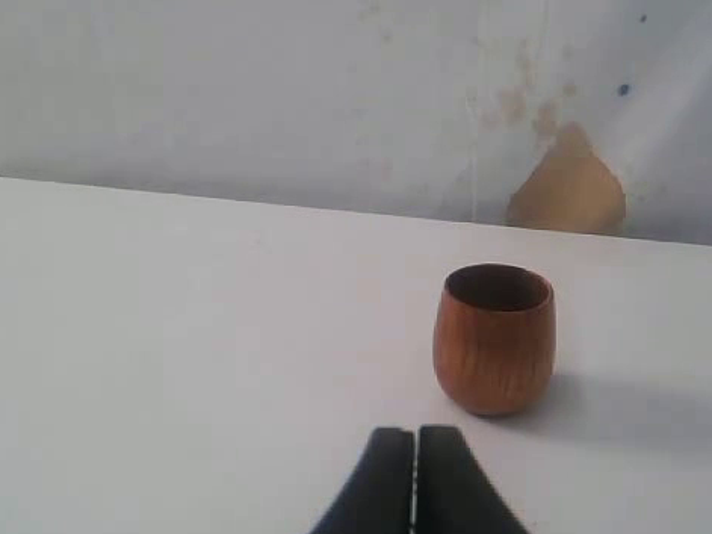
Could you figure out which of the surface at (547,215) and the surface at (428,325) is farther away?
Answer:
surface at (547,215)
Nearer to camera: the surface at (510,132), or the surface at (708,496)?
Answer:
surface at (708,496)
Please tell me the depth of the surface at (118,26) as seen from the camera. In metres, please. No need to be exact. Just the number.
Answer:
0.76
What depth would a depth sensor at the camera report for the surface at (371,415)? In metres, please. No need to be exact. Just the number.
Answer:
0.46
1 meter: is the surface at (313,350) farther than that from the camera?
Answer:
no
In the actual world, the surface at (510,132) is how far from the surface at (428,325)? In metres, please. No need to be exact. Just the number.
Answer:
0.26
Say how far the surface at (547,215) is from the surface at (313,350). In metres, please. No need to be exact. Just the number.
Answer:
0.34
